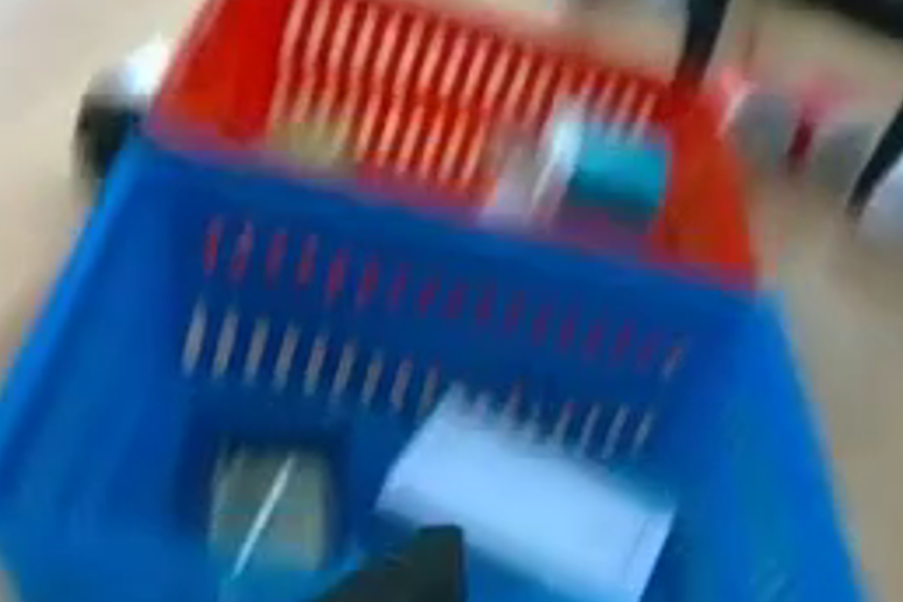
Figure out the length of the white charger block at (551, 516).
about 61 millimetres
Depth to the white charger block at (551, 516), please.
about 254 millimetres
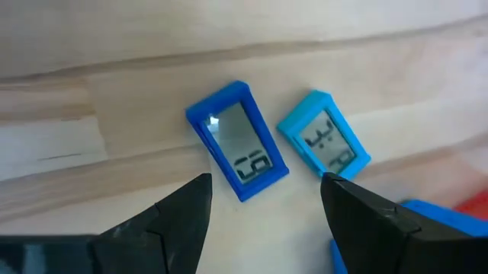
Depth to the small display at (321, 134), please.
about 152 millimetres
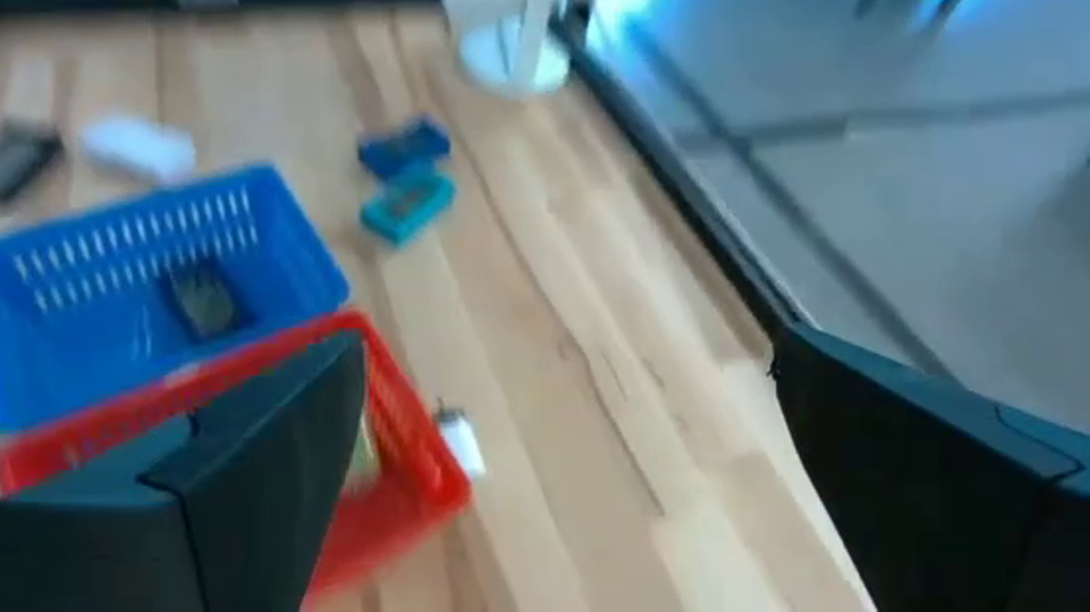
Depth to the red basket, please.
about 257 millimetres
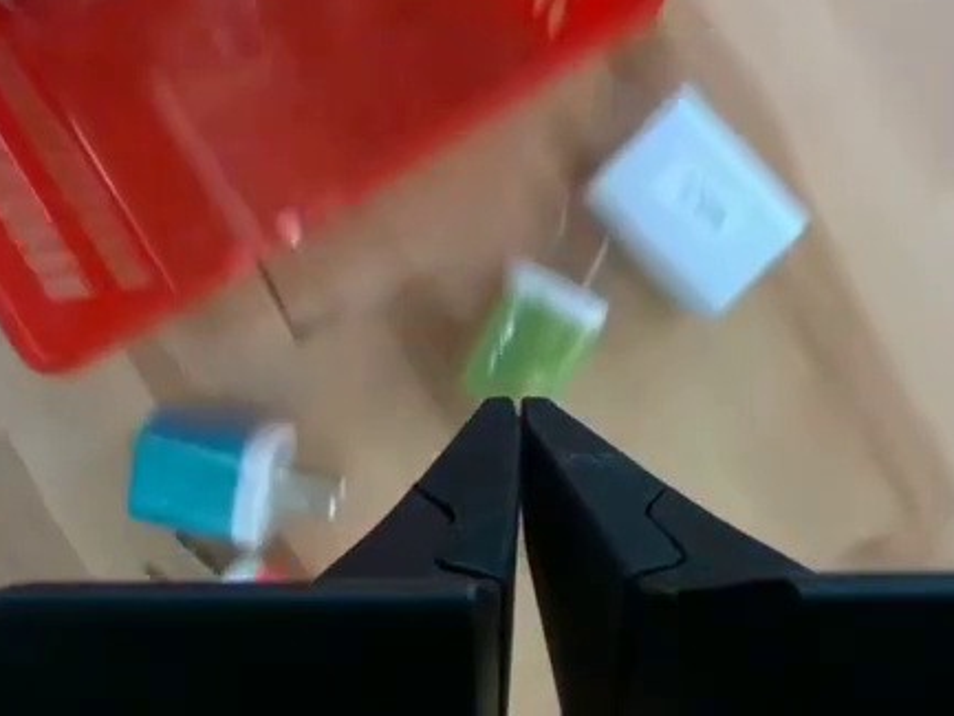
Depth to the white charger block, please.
about 188 millimetres
